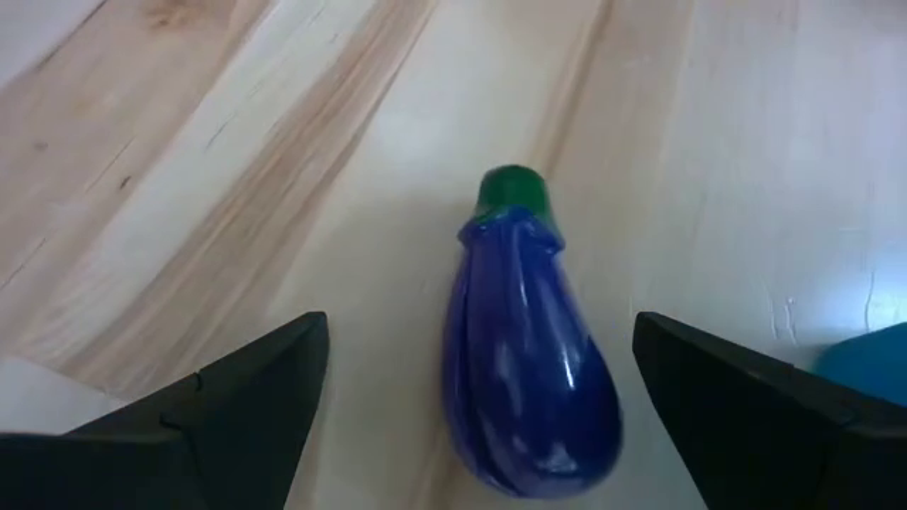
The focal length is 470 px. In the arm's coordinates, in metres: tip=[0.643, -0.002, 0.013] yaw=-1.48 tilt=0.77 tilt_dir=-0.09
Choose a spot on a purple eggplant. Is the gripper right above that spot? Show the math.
Purple eggplant: at (527, 353)
Going straight down, the gripper lands at: (496, 332)
Gap right in the picture ≈ 0.001 m
Gap up in the picture ≈ -0.008 m
Picture right, in the arm's axes = (cos(yaw), sin(yaw)) = (cos(-1.48), sin(-1.48)) = (0.091, -0.996)
Picture up, in the arm's axes = (-sin(yaw), cos(yaw)) = (0.996, 0.091)
Move = gap right * picture right + gap up * picture up = 0.001 * (0.091, -0.996) + (-0.008) * (0.996, 0.091) = (-0.008, -0.002) m
New position = tip + move = (0.643, -0.002) + (-0.008, -0.002) = (0.635, -0.004) m
Length of the move = sqrt((-0.008)^2 + (-0.002)^2) = 0.008 m
Lined up (within 0.02 m)? 0.008 < 0.02, so yes
